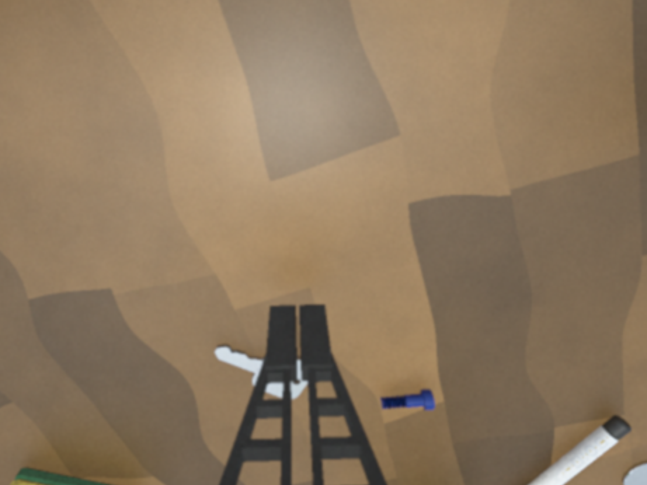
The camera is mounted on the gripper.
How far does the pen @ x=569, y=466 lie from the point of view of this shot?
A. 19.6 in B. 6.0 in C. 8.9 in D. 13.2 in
C. 8.9 in
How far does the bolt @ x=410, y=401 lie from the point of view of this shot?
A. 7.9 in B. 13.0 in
A. 7.9 in
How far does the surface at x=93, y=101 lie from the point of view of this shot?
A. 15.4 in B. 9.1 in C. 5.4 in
C. 5.4 in
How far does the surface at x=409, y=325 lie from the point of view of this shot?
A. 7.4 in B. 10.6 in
A. 7.4 in
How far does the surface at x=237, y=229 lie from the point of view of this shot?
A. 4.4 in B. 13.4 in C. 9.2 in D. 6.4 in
D. 6.4 in
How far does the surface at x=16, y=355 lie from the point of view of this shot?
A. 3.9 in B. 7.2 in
B. 7.2 in
